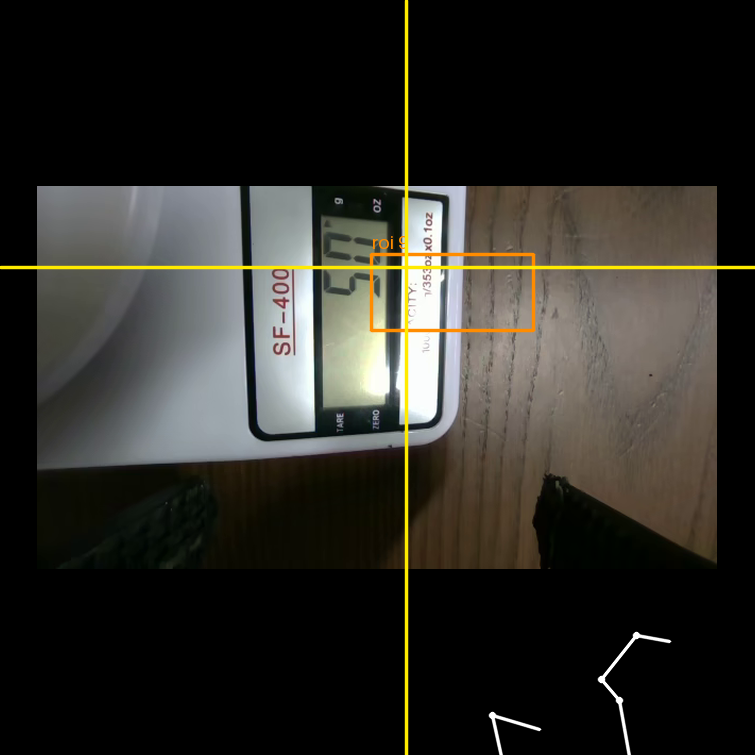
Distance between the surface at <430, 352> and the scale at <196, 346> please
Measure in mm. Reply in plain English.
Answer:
The scale at <196, 346> lies at a distance from the surface at <430, 352> of about 64 mm.
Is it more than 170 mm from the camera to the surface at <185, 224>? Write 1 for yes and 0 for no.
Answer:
0
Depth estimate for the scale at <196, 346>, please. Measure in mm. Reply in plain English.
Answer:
The range from the camera to the scale at <196, 346> is 86 mm.
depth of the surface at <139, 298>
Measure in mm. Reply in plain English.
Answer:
The surface at <139, 298> is at a depth of 81 mm.
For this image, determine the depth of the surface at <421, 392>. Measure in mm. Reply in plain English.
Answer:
The surface at <421, 392> sits 104 mm from the camera.
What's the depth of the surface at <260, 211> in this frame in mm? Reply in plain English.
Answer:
The range from the camera to the surface at <260, 211> is 86 mm.
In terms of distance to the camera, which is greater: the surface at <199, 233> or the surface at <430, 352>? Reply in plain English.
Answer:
Of the pair the surface at <199, 233> and the surface at <430, 352>, the one farther out is the surface at <430, 352>.
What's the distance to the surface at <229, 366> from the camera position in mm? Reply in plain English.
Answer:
The surface at <229, 366> has a depth from the camera of 88 mm.
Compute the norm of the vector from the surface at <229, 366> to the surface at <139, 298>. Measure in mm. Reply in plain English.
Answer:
The surface at <229, 366> and the surface at <139, 298> sit about 26 mm from each other.
